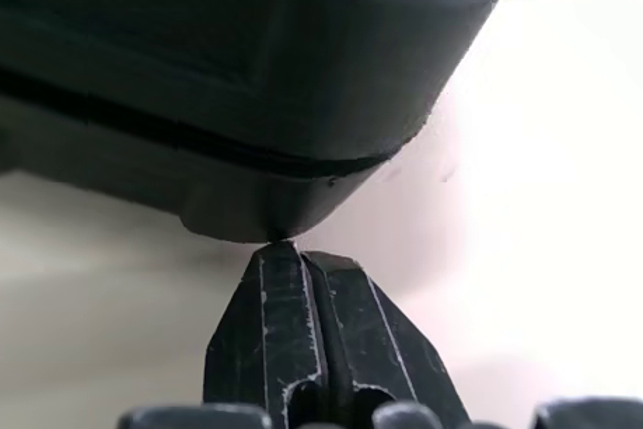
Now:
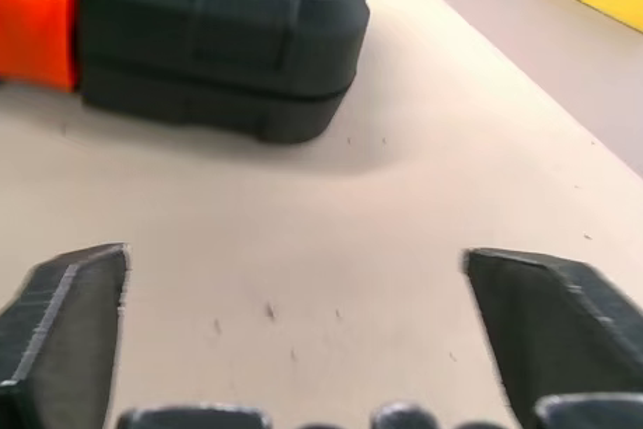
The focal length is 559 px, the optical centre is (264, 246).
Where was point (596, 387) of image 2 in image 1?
on the gripper
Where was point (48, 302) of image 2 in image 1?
on the gripper
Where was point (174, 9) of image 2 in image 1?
out of view
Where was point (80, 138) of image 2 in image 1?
out of view
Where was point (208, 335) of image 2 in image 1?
out of view
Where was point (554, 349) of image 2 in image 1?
on the gripper
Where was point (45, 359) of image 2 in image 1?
on the gripper
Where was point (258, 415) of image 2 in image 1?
on the gripper
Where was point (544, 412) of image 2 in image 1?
on the gripper
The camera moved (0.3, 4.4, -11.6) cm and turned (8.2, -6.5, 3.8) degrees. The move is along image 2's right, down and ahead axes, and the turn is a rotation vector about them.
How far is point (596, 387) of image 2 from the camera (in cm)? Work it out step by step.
In image 1: it moves with the camera, so can't triangulate
Depth by eye ≈ 6.8 cm
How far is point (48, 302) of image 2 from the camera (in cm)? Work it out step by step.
In image 1: it moves with the camera, so can't triangulate
Depth by eye ≈ 7.2 cm
